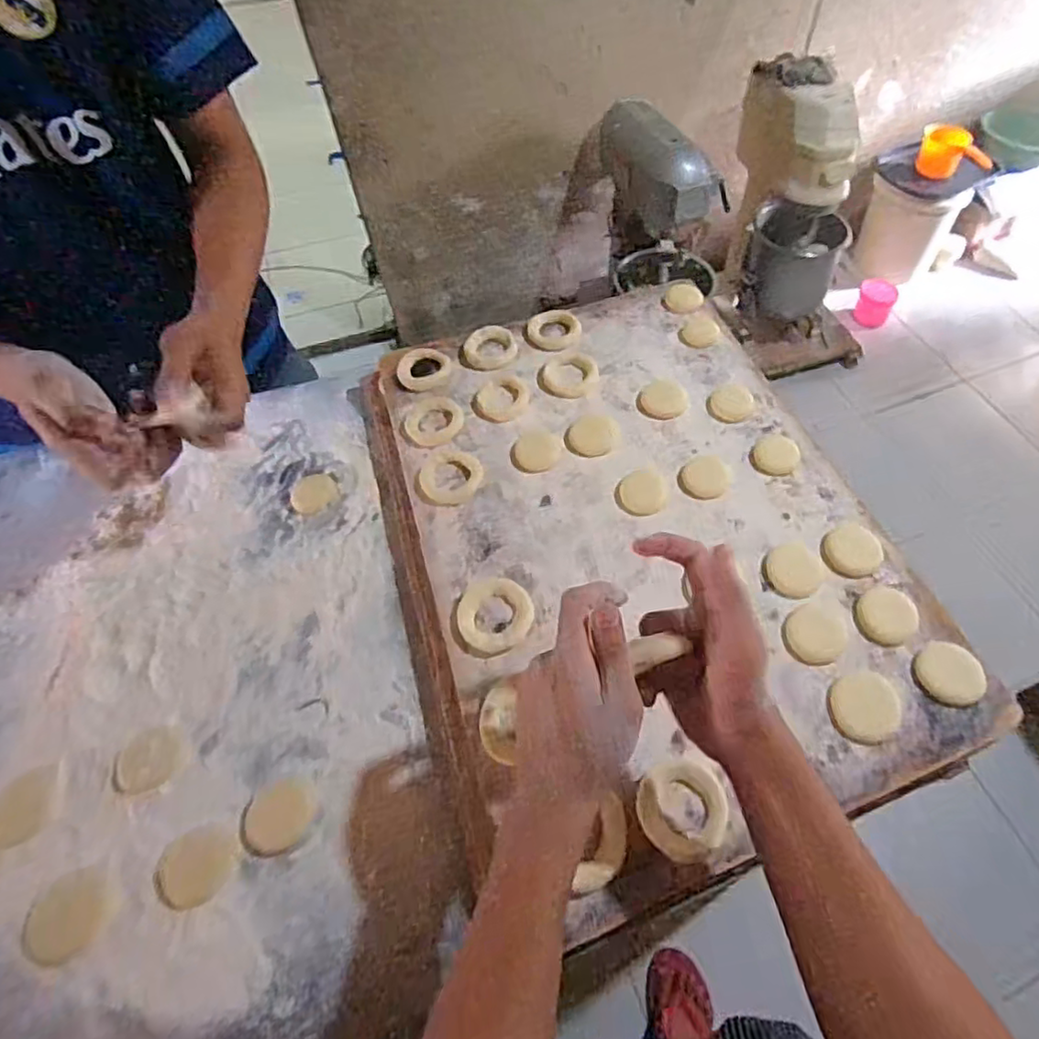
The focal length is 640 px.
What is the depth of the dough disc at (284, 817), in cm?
50.7
